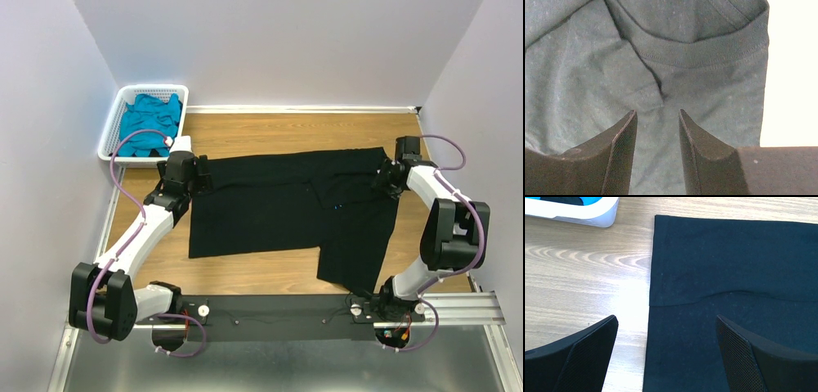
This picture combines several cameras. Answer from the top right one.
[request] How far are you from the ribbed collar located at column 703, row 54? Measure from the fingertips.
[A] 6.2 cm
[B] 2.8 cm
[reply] [A]
